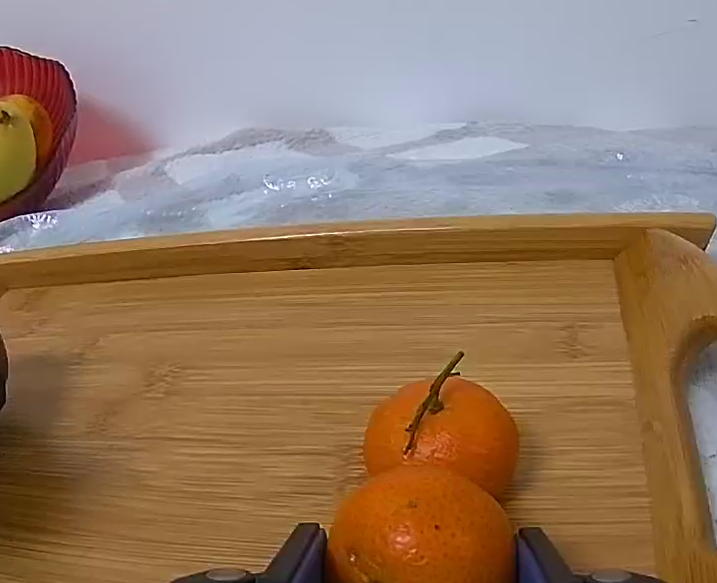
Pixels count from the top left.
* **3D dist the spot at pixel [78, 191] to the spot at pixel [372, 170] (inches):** 9.4
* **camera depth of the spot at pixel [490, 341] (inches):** 10.0
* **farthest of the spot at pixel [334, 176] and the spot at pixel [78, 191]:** spot at pixel [78, 191]
